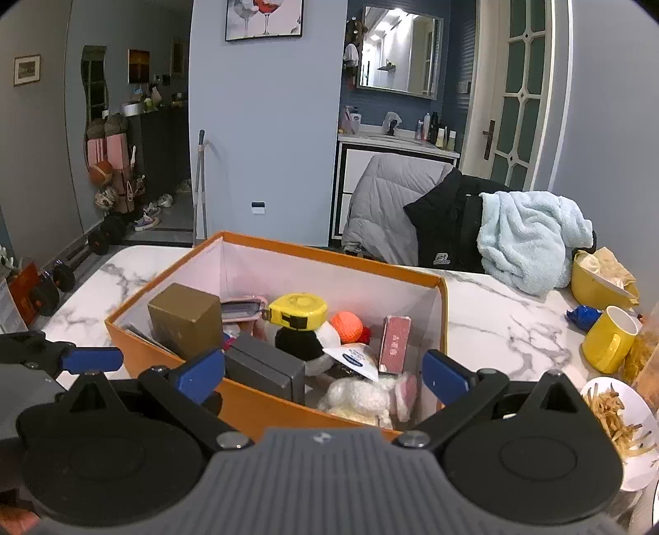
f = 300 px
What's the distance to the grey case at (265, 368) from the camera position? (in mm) Approximately 264 millimetres.
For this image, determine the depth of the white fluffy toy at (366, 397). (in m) Around 0.240 metres.
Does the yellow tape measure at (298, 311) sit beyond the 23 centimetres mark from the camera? Yes.
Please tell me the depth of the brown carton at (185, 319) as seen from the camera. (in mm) Looks like 242 millimetres.
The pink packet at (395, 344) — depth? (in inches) I'd estimate 11.4 inches.
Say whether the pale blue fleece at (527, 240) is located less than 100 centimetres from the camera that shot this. Yes.
